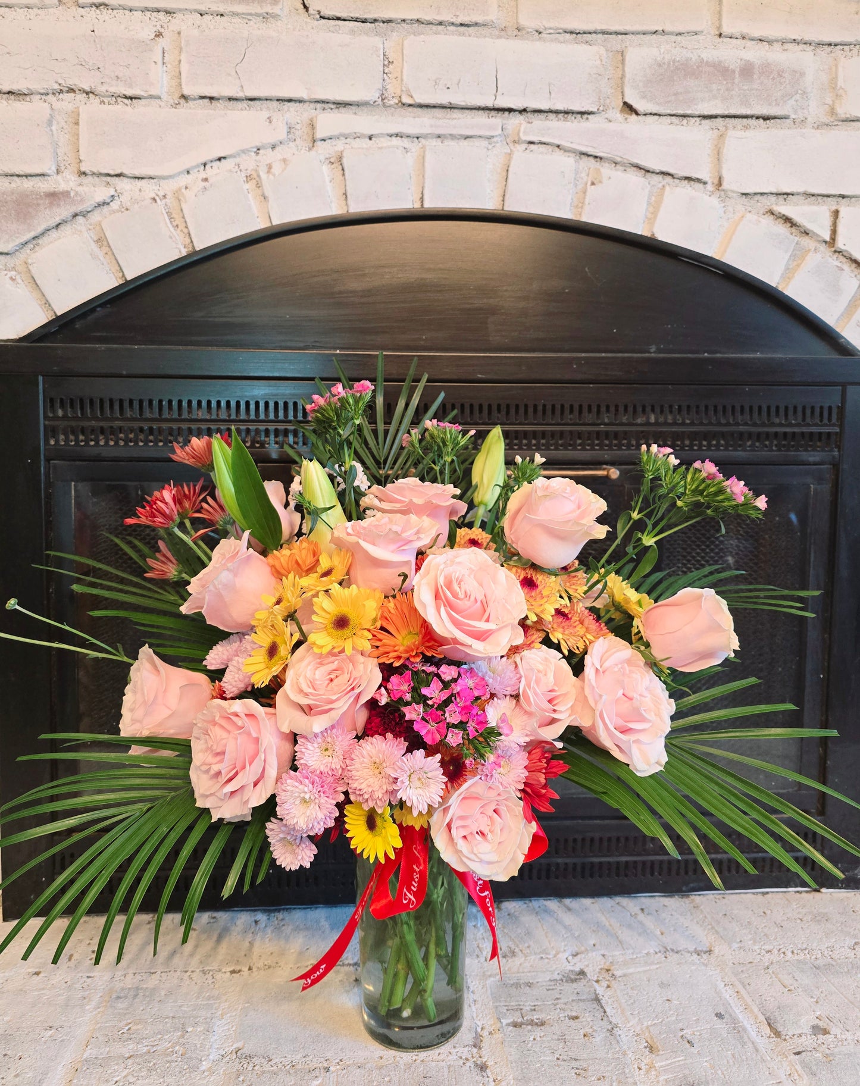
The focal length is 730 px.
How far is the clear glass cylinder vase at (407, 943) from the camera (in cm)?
68.5
